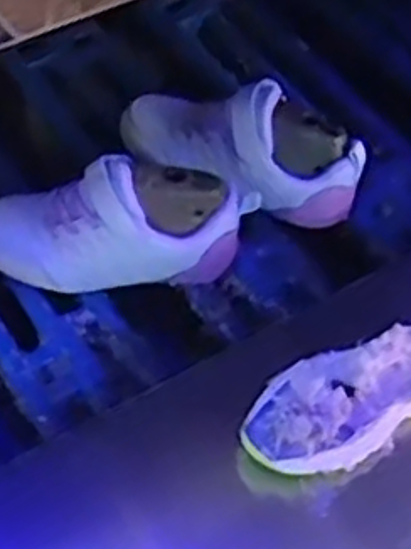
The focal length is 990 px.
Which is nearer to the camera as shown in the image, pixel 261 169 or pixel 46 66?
pixel 261 169

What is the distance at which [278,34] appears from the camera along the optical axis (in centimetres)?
92.4

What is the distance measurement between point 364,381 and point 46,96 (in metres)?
0.406

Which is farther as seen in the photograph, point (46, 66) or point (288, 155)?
point (46, 66)

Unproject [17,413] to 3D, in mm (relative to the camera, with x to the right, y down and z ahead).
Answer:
(-124, 92, 645)

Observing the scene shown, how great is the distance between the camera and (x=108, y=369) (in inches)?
26.58

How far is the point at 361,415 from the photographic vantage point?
58.9cm

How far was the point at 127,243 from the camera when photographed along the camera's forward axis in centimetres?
67.1

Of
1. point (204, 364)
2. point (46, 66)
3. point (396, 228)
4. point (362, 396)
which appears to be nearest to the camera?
point (362, 396)

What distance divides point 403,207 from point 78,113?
0.281m

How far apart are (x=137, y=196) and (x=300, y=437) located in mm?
202

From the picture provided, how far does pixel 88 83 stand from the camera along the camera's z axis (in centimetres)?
83.9

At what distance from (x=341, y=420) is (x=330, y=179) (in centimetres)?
21.5

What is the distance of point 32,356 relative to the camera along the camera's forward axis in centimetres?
67.0

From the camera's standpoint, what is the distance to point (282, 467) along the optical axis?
0.569 metres

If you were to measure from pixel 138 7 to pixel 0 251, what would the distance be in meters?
0.335

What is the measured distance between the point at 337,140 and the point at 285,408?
9.31 inches

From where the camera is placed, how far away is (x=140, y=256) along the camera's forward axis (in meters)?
0.680

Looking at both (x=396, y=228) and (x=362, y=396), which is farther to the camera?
(x=396, y=228)

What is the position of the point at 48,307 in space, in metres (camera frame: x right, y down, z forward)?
(-0.112, 0.023, 0.700)

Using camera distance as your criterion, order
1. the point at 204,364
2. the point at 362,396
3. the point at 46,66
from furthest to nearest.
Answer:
the point at 46,66 → the point at 204,364 → the point at 362,396

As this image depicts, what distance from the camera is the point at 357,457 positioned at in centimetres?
57.8

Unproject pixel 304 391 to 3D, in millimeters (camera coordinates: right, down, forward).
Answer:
(56, 67, 569)
